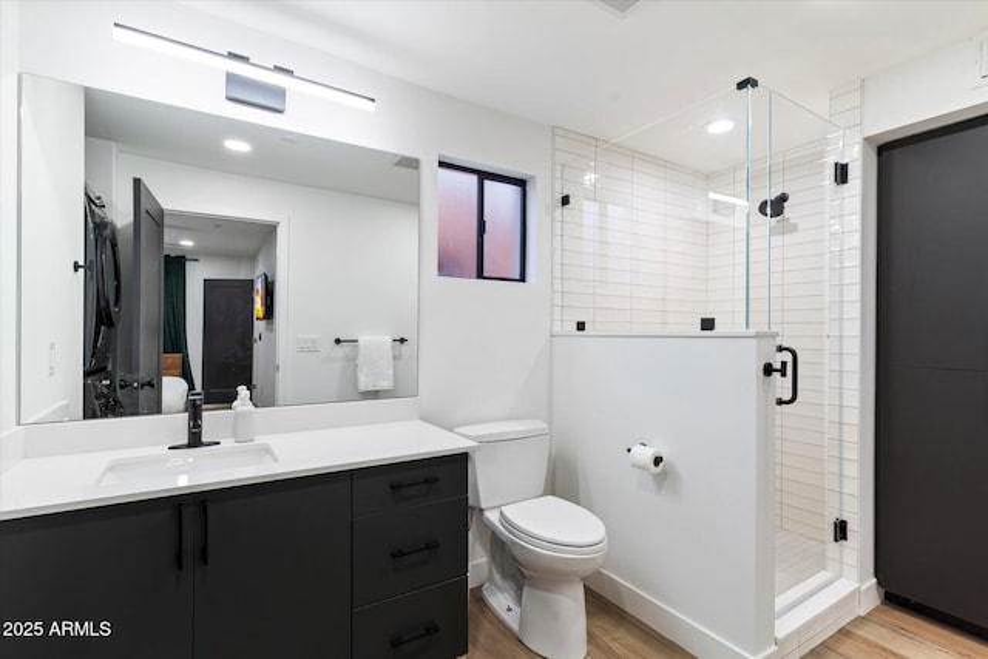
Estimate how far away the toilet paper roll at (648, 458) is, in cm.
200.4
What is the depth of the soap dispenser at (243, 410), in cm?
175.8
